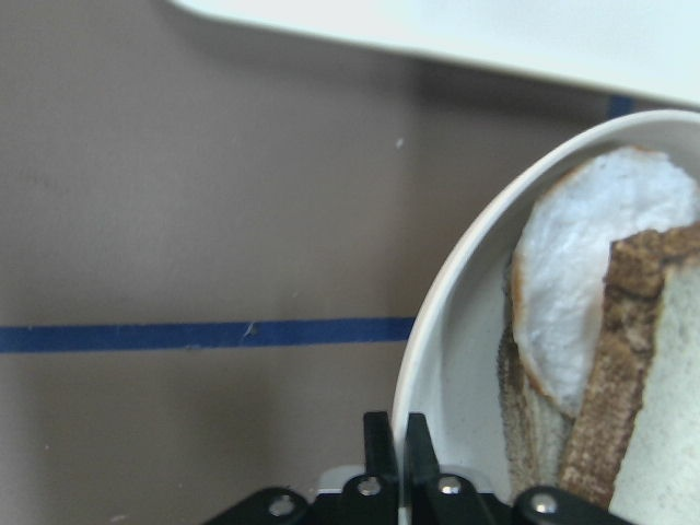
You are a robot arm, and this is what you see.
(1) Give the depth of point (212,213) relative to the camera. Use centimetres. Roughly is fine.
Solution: Approx. 18 centimetres
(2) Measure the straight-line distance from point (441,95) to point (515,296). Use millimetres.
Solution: Approx. 77 millimetres
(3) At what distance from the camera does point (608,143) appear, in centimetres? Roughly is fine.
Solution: Approx. 17 centimetres
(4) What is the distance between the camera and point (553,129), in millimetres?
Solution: Approx. 193 millimetres
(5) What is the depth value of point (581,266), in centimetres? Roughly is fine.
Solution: Approx. 17 centimetres
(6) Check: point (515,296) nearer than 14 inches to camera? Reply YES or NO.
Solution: YES
